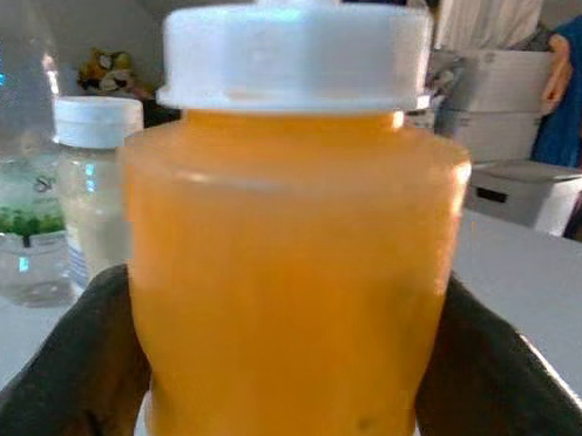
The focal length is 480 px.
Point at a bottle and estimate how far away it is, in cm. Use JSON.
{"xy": [7, 63], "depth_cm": 25.7}
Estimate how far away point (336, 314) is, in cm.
6.1
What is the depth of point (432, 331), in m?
0.070
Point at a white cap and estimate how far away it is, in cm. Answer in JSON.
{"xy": [90, 122], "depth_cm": 19.9}
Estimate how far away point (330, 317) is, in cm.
6.1
